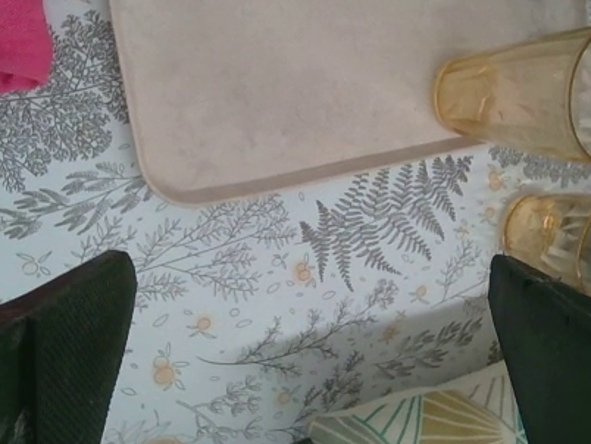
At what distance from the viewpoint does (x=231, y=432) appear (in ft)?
1.388

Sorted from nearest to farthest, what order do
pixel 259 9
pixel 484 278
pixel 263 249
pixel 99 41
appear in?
pixel 99 41 → pixel 259 9 → pixel 263 249 → pixel 484 278

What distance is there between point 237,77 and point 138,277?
0.144 meters

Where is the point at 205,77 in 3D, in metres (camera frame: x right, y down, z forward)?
(-0.057, -0.092, 0.363)

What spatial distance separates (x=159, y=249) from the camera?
14.81 inches

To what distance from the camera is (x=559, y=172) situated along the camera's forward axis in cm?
50.3

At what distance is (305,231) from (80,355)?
30.4 cm

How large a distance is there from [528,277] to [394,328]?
0.349 m

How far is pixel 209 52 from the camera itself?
1.182 feet

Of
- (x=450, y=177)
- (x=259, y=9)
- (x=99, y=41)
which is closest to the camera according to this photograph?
(x=99, y=41)

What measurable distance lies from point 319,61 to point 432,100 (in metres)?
0.099

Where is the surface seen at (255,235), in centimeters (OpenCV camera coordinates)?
(-2.8, 0.9, 40.1)

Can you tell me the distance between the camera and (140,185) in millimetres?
363

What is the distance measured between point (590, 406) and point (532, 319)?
0.084 feet

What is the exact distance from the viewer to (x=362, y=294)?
1.459ft

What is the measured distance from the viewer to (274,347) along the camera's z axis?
423mm

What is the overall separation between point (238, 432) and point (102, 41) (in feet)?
0.931

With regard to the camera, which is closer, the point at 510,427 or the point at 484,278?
the point at 510,427

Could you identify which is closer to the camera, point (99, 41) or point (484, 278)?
point (99, 41)

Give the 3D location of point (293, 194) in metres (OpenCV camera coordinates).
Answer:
(-0.001, -0.019, 0.406)

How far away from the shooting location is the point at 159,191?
1.170 ft

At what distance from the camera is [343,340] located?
1.463 ft
